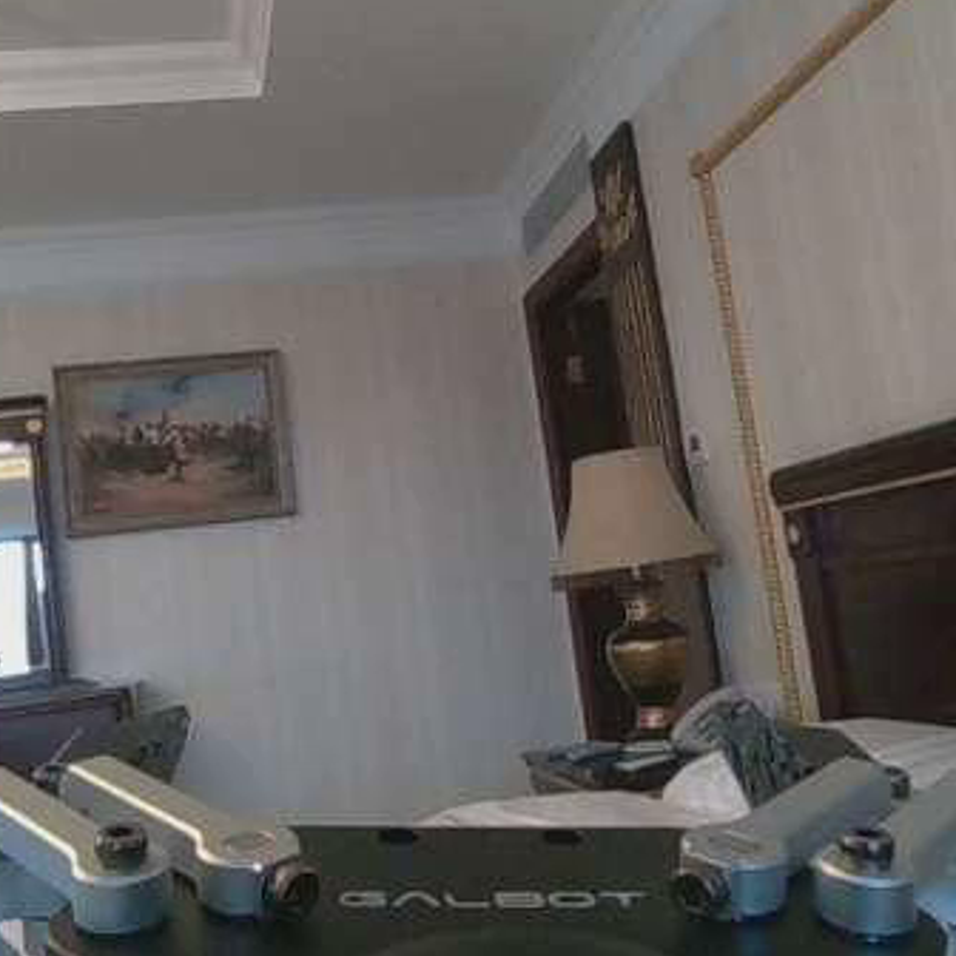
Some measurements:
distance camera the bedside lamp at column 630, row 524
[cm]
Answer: approx. 267.6 cm
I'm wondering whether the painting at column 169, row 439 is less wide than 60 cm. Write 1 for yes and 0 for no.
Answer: 0
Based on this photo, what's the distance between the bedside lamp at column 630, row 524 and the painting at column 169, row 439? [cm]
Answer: approx. 186.6 cm
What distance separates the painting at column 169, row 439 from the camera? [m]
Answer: approx. 3.928 m
